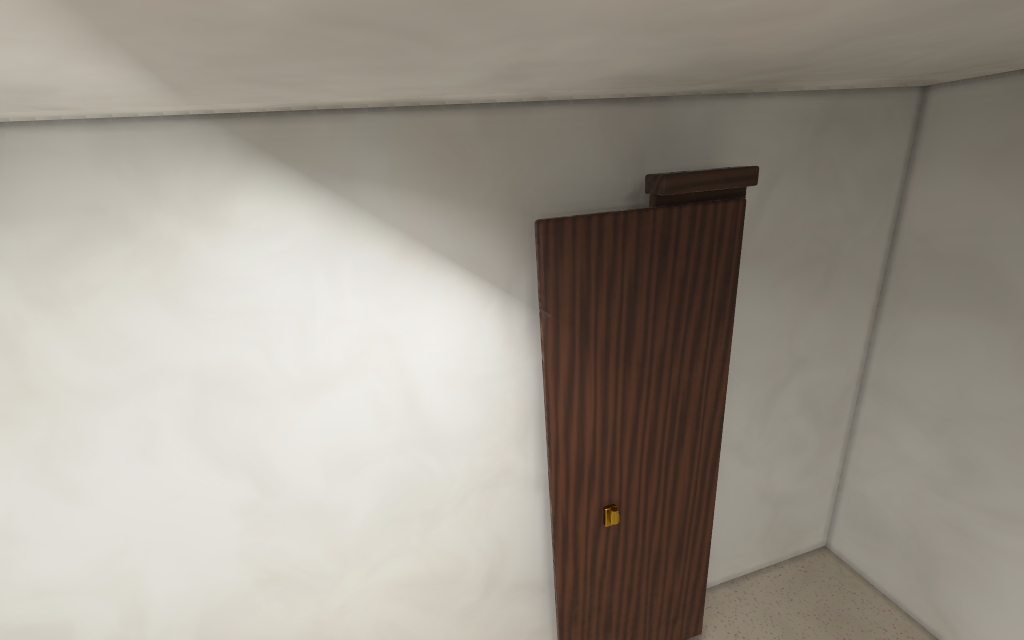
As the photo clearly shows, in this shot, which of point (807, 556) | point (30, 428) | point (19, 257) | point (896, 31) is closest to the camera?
point (896, 31)

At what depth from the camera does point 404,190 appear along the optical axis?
146.0cm

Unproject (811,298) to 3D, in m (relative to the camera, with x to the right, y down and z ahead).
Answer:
(1.487, -0.107, 2.132)

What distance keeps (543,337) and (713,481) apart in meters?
1.18

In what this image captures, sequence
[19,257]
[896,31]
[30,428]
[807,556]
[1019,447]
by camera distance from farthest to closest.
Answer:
1. [807,556]
2. [1019,447]
3. [30,428]
4. [19,257]
5. [896,31]

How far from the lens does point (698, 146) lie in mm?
1715

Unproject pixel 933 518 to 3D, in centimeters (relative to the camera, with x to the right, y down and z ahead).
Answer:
(214.3, 100.9, 218.3)

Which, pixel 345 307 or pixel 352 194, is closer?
pixel 352 194

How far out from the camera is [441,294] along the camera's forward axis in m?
1.60

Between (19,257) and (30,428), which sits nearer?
(19,257)

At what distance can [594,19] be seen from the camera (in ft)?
2.27

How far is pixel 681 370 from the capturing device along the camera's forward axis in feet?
5.75

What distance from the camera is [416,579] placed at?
1.97m

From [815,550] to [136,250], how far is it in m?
3.86

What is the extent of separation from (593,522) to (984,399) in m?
1.83

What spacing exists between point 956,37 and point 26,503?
2.99m

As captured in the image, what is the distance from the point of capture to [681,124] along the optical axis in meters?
1.67

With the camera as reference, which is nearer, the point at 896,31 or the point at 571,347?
the point at 896,31

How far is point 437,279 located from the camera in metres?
1.58

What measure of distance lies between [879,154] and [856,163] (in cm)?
13.4

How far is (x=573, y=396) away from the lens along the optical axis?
1.64m

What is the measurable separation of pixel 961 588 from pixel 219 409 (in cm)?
344.5

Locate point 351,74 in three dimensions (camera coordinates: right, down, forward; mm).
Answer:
(-345, -528, 923)
